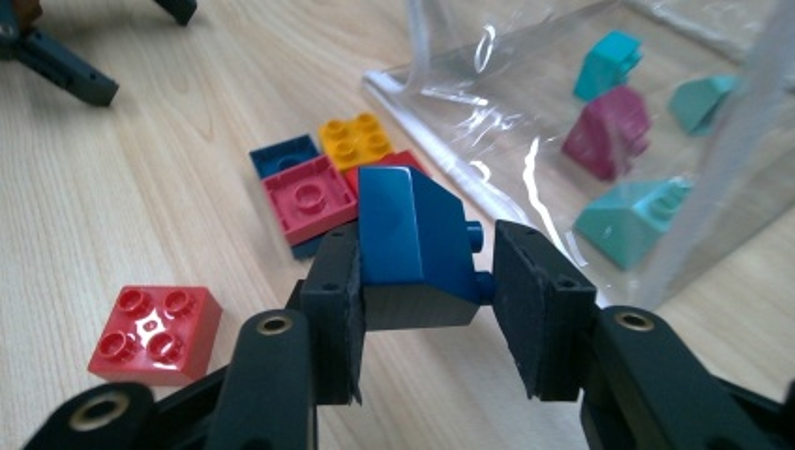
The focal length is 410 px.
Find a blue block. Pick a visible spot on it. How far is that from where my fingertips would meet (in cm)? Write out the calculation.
Where the fingertips would meet: pixel (429, 256), depth ≈ 11.2 cm
Blue block: pixel (274, 158), depth ≈ 20.5 cm
Forward = object depth − fingertip depth = 20.5 − 11.2 = 9.3 cm
Right of the fingertips ≈ -7.0 cm
Down from the fingertips ≈ -4.3 cm
Distance = √(forward² + right² + down²) = √(9.3² + (-7.0)² + (-4.3)²) = 12.4 cm
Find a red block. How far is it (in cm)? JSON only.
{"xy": [152, 351], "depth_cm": 13.5}
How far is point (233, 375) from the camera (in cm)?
5.6
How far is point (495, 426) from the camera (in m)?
0.14
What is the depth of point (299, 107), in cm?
24.2
